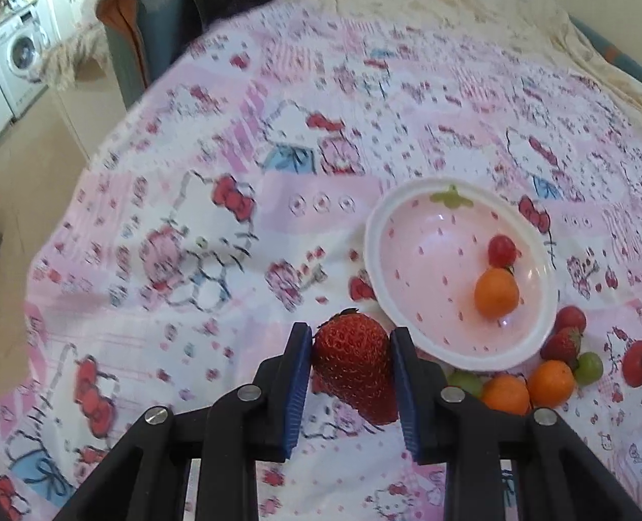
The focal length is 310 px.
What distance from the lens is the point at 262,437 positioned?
6.7cm

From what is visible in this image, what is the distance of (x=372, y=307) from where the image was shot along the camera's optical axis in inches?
9.42

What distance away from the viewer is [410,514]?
0.470 feet

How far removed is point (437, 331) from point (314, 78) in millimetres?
365

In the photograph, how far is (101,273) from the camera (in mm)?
222

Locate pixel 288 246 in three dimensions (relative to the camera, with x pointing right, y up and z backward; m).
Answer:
(-0.028, 0.012, -0.268)

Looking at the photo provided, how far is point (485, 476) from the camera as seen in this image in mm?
46

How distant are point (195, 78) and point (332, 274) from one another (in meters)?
0.297

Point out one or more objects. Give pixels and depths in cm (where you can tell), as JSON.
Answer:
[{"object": "big red strawberry", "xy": [355, 367], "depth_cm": 10.8}, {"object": "small red tomato", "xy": [502, 250], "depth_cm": 26.4}, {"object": "grey chair", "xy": [144, 22]}, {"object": "orange", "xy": [496, 293], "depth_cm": 23.1}, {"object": "pink Hello Kitty cloth", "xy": [225, 215], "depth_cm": 25.6}, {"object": "pink strawberry-print bowl", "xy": [383, 230], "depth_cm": 27.1}]

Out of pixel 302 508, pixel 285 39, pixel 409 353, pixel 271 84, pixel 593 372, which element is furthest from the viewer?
pixel 285 39

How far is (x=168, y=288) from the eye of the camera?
0.237 m

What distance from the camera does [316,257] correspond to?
0.264 m

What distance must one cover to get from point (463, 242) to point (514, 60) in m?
0.699

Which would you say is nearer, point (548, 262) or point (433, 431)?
point (433, 431)

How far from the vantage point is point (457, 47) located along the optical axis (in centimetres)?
55.7

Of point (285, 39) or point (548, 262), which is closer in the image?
point (548, 262)

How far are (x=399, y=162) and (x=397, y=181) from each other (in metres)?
0.036

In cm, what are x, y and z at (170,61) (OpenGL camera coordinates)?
(-24.7, 31.0, -38.0)
